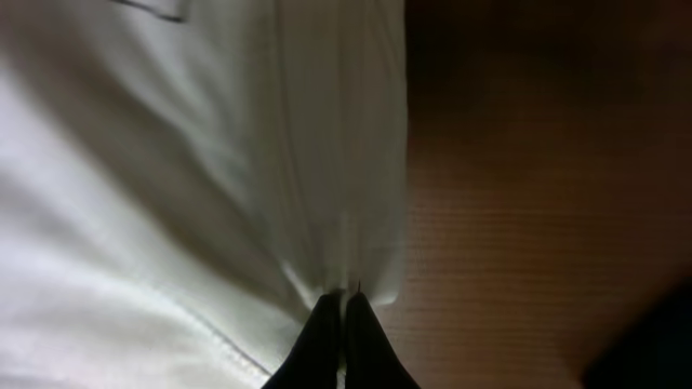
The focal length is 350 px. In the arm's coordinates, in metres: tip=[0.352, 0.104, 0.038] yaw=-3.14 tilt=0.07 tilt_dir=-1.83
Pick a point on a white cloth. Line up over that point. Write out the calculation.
White cloth: pixel (202, 113)
Where the gripper would land: (340, 240)
Error right in the image ≈ -0.049 m
Error up in the image ≈ 0.049 m
Image right, in the arm's axes = (cos(yaw), sin(yaw)) = (cos(-3.14), sin(-3.14)) = (-1.000, -0.002)
Image up, in the arm's axes = (-sin(yaw), cos(yaw)) = (0.002, -1.000)
Move = error right × image right + error up × image up = -0.049 × (-1.000, -0.002) + 0.049 × (0.002, -1.000) = (0.049, -0.049) m
Target = tip + move = (0.352, 0.104) + (0.049, -0.049) = (0.401, 0.055) m
Length of the move = √(0.049² + (-0.049)²) = 0.069 m
Lined up before moving (within 0.02 m)? 0.069 ≥ 0.02, so no
